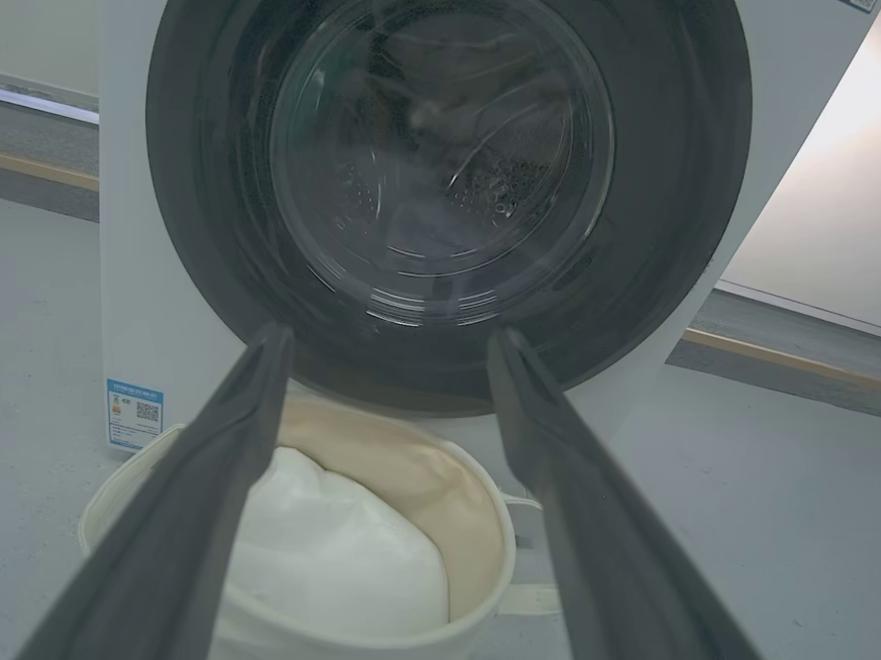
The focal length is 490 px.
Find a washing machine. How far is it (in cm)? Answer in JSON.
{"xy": [452, 133], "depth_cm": 43.8}
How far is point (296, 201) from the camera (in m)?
0.445
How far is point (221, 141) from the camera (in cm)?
39.0
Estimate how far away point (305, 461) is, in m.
0.532
